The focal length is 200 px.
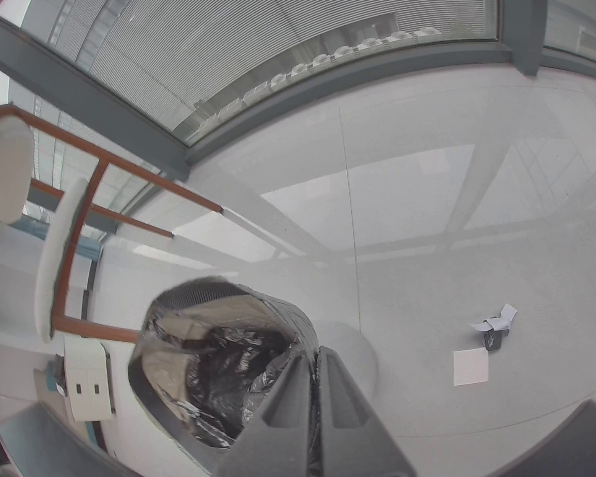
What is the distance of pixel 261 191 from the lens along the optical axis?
53.5 centimetres

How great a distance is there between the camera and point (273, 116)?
63.4 centimetres

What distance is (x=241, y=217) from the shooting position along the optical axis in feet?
1.790

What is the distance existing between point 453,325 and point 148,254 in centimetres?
112.9

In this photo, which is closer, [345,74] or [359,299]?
[359,299]

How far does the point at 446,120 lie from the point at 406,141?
4.68 inches

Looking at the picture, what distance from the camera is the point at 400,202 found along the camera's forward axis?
1.147ft

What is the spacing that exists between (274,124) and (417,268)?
0.609 metres

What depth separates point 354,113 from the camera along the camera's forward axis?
0.470 meters

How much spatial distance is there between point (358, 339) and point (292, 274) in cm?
18.7

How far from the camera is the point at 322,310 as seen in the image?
0.364 meters

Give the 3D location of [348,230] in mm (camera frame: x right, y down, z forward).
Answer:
(99, -17, 385)

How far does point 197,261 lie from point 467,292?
27.29 inches

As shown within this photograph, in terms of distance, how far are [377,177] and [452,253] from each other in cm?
20.8

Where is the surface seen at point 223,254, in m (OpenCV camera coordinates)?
(-0.208, 0.042, 0.541)

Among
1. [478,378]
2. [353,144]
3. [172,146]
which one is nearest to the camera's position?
[478,378]

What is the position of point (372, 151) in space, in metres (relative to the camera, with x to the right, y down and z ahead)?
(0.165, -0.196, 0.407)

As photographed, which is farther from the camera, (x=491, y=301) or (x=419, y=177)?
(x=419, y=177)

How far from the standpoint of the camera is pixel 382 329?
0.306m

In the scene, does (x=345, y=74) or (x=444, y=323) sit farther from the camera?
(x=345, y=74)

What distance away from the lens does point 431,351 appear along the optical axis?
25.6 cm

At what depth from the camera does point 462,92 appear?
1.116 feet

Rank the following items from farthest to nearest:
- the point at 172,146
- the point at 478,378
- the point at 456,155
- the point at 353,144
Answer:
1. the point at 172,146
2. the point at 353,144
3. the point at 456,155
4. the point at 478,378
